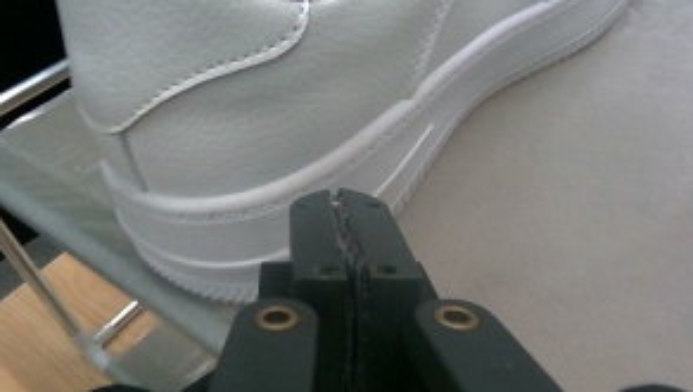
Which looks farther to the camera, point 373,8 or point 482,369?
point 373,8

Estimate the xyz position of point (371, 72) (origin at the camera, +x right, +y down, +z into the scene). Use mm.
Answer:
(5, -29, 122)

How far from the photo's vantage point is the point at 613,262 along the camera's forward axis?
155 millimetres

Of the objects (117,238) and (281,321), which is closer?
(281,321)

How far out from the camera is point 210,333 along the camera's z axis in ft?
0.385

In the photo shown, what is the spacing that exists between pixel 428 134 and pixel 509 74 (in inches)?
2.29

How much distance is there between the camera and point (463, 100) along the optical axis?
175 millimetres

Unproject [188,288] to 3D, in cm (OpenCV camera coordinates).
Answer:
(-4.3, 2.5, 13.6)

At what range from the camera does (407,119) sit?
0.142 metres

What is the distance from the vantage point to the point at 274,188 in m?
0.118

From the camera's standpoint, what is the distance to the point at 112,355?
34.3 centimetres

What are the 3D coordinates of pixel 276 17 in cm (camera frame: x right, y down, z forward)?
(-1.4, -3.5, 10.1)

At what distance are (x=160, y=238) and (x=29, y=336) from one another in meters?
0.326

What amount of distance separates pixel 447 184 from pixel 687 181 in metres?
0.071

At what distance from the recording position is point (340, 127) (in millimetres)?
123

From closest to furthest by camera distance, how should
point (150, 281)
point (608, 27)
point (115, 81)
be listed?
point (115, 81) < point (150, 281) < point (608, 27)

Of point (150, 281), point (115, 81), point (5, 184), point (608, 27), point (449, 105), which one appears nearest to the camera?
point (115, 81)

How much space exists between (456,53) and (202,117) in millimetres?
83

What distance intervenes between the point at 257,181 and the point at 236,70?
2.6 cm

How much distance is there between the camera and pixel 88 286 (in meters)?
0.401

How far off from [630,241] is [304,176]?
4.10 inches

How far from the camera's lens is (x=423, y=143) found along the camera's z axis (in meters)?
0.157

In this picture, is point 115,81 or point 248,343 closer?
point 248,343
